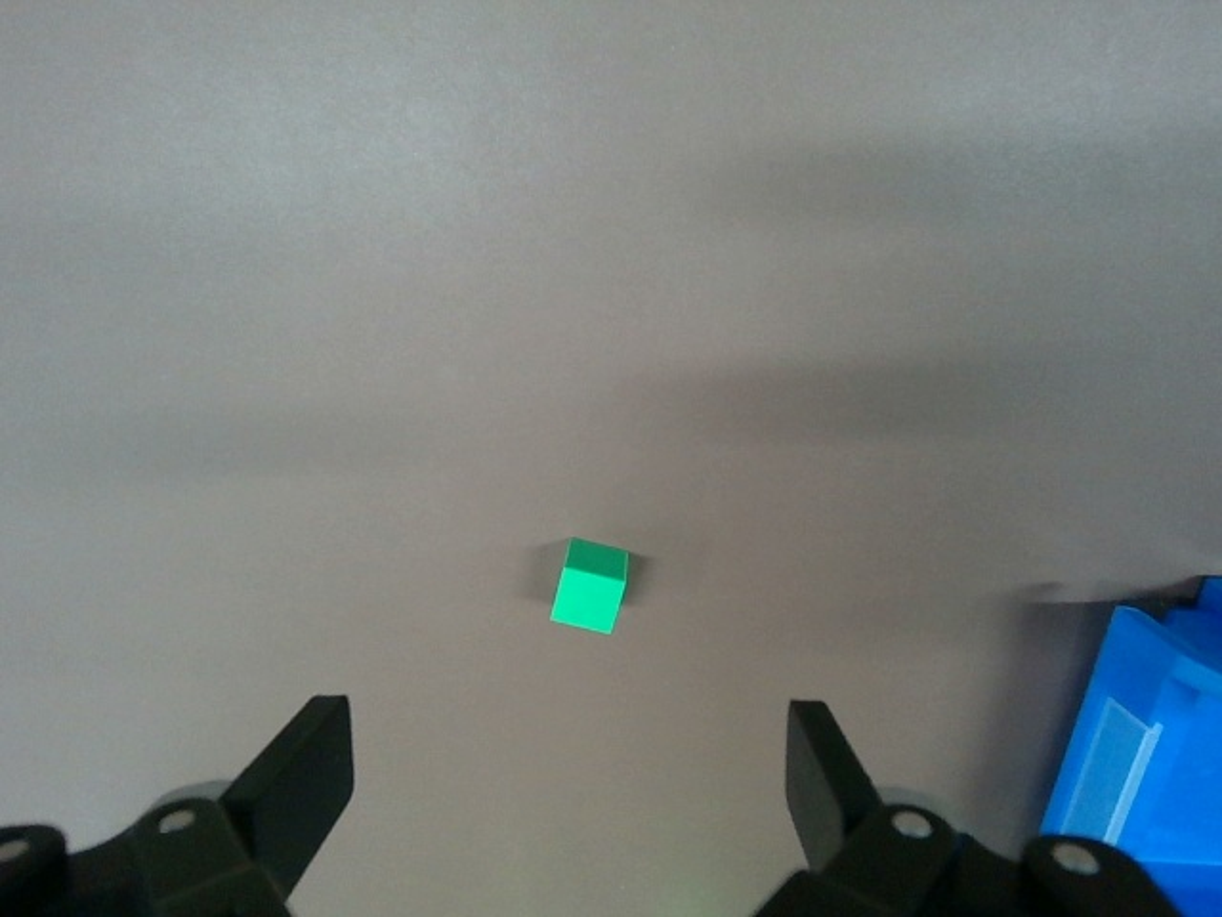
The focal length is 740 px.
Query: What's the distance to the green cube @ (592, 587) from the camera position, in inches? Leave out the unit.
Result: 15.6
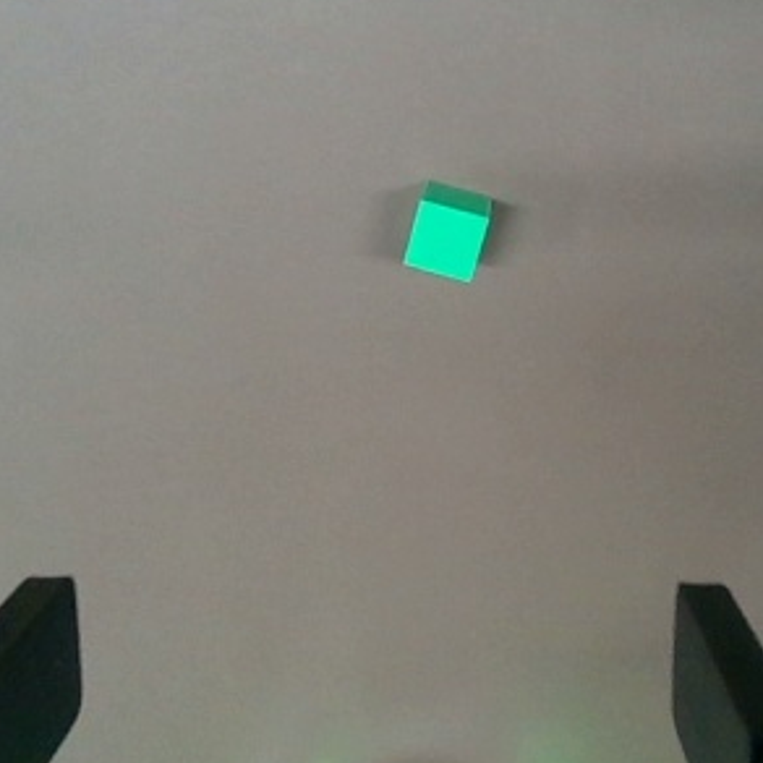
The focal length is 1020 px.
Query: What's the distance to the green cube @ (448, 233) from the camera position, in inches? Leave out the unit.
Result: 19.4
